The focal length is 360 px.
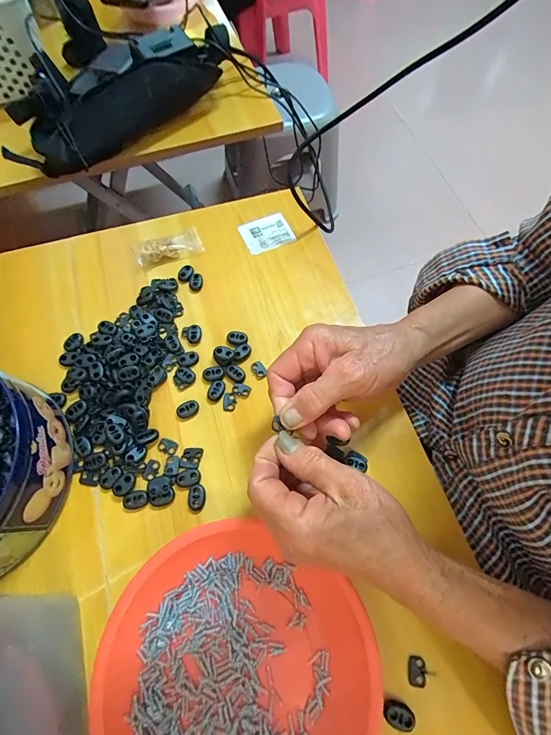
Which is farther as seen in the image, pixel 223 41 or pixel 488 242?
pixel 223 41

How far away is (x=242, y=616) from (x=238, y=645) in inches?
0.73

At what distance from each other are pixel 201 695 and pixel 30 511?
0.187 meters

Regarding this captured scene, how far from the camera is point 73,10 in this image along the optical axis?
0.504m

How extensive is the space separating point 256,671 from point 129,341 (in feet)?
1.008

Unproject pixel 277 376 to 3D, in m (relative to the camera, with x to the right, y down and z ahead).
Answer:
(0.002, 0.007, 0.278)

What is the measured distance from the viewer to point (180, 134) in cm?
51.3

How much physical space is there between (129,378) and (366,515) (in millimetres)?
249

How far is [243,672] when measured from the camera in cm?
26.6

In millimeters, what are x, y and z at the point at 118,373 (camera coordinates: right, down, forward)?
(-154, 6, 351)

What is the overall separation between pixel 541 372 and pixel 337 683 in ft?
0.901

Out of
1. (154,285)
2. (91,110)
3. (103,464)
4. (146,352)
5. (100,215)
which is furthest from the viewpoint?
(100,215)

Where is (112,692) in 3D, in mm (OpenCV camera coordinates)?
(-114, 227, 252)

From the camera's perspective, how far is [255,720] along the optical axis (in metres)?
0.255

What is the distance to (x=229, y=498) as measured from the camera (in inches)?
12.58

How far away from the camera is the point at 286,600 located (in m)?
0.287

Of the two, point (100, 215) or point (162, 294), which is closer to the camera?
point (162, 294)

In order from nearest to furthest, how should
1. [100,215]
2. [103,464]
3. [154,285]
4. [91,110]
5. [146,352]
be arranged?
1. [103,464]
2. [146,352]
3. [154,285]
4. [91,110]
5. [100,215]

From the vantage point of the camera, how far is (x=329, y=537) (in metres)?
0.212

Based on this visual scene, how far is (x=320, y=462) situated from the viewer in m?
0.242

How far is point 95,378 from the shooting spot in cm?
35.1

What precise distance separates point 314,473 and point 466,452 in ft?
0.469

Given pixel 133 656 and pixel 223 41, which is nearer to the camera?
pixel 133 656
